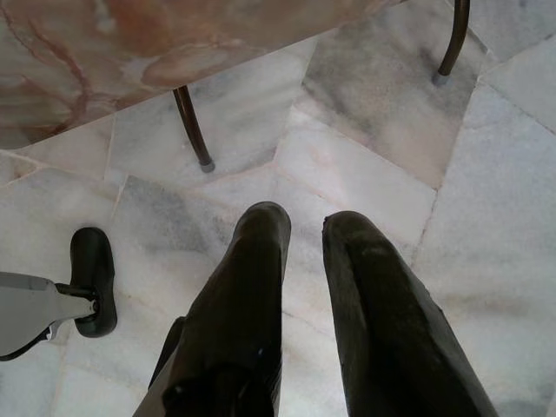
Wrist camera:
[request] Distance of the pale stone floor at pixel [373, 165] from the lens in m? Digits only.
[reply] 0.659
[request] Give me the depth of the point at [446, 107]. In m, please. Digits only.
[reply] 0.664
[request] Need depth of the point at [527, 340] from the camera. In m, please. Digits only.
[reply] 0.657
